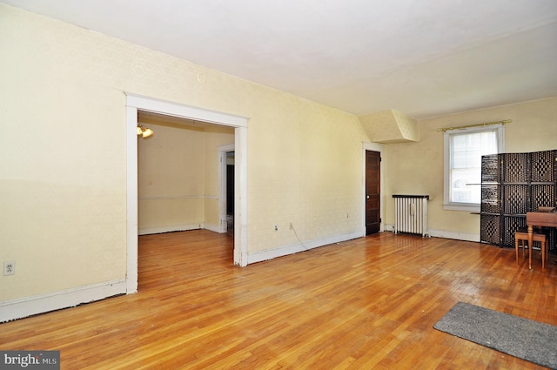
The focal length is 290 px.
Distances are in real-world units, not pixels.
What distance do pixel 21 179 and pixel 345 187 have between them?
539cm

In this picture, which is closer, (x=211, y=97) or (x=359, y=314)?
(x=359, y=314)

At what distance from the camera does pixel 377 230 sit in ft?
24.3

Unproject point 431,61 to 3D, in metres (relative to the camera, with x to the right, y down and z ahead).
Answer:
(1.95, -1.58, 3.67)

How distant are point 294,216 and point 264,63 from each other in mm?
2664

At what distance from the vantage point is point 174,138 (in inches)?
293

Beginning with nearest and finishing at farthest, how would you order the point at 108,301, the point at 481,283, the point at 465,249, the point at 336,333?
the point at 336,333 < the point at 108,301 < the point at 481,283 < the point at 465,249

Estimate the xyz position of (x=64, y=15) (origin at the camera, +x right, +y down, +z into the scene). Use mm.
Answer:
(-2053, -1631, 2756)

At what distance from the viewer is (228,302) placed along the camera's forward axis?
3.06 meters

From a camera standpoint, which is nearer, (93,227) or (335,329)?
(335,329)

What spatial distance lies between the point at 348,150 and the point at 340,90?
6.19 feet

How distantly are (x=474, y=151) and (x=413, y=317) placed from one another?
5.01 metres

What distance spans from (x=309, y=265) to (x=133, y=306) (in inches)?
97.0

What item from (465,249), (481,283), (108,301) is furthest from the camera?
(465,249)

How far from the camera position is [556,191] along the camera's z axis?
501 centimetres

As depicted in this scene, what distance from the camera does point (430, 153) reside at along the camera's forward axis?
6.87 meters

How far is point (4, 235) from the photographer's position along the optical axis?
260 cm

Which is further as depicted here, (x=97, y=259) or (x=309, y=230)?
(x=309, y=230)

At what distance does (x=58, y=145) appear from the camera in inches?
113

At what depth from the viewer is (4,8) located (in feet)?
8.48

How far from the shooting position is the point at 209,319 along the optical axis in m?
2.68

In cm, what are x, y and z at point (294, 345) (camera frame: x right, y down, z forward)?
(13, 126, 226)

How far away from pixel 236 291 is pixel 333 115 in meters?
4.13
